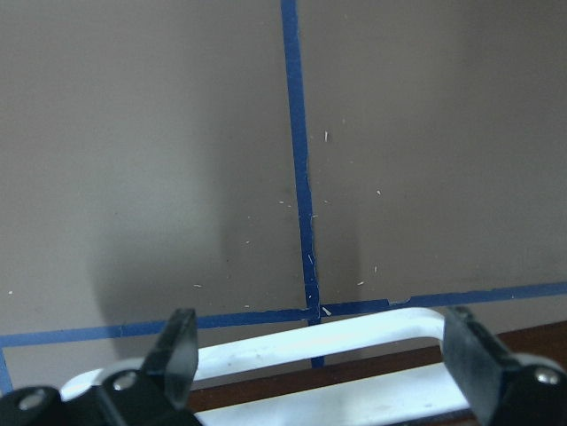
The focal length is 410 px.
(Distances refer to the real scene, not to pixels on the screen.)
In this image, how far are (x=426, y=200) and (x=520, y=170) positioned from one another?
65 mm

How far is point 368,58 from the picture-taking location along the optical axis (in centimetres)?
26.2

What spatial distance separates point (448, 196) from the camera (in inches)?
11.12

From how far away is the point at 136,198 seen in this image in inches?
11.10

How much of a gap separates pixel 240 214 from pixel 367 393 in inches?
5.58

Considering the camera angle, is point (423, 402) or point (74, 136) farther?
point (74, 136)

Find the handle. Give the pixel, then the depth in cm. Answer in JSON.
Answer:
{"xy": [292, 346], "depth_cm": 17.3}

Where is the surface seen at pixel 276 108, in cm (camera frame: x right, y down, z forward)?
(-0.9, -6.7, 26.9)

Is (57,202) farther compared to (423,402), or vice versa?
(57,202)

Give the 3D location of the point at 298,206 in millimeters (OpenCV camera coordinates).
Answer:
(5, -4, 284)

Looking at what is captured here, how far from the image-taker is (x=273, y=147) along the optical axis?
274 mm

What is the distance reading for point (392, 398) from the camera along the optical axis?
19.1 cm

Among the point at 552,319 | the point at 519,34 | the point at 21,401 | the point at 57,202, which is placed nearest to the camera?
the point at 21,401

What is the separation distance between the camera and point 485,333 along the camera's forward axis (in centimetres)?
12.1

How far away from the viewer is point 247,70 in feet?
0.86

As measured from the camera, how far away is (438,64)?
26.3 cm

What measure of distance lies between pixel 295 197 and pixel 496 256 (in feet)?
0.49

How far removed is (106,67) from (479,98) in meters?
0.24
